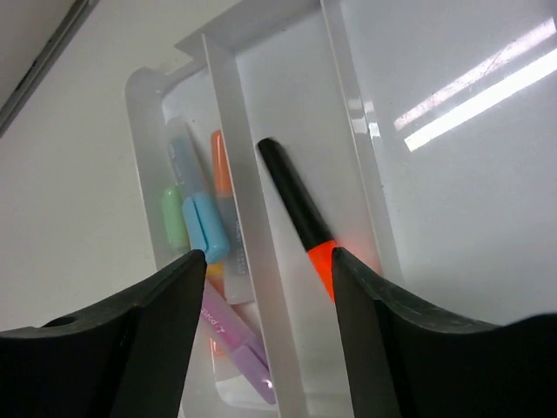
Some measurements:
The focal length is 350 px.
Should you shift left or right to be lined up with the divider?
left
Can you confirm the orange-and-black highlighter lies to the right of the end effector?
yep
If the gripper moves 1.1 inches in the direction it points, is it still short of the orange-and-black highlighter, or not?
yep
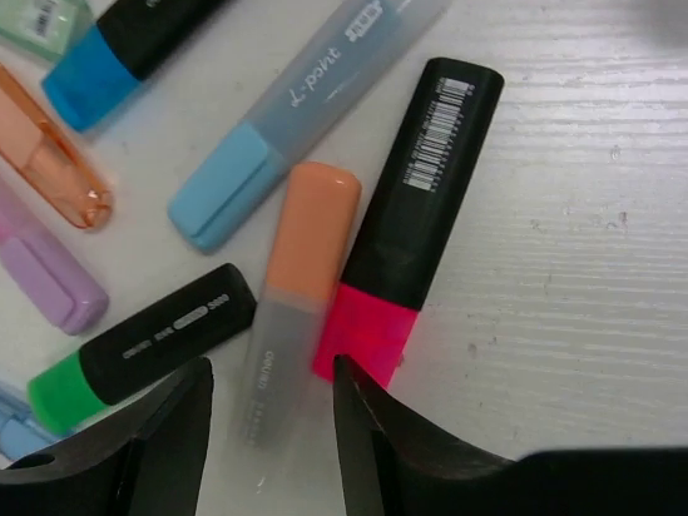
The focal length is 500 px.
If the gripper moves 2 inches in the direction it points, is it still short of the orange-capped highlighter at pixel (293, 293), or not?
nope
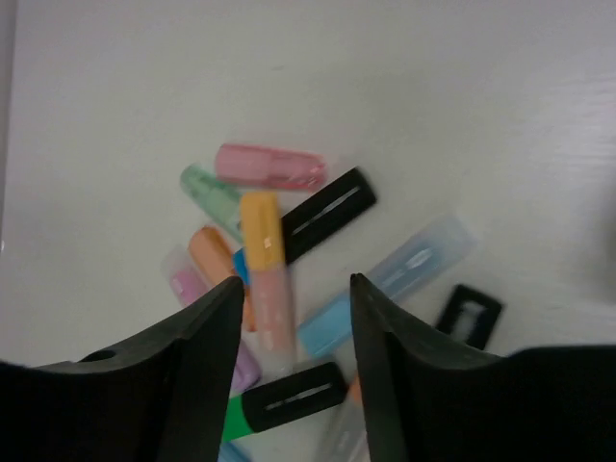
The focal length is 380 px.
If the gripper moves 0.9 inches in the direction it points, is it still short of the yellow-and-pink highlighter at pixel (265, 269), or not?
yep
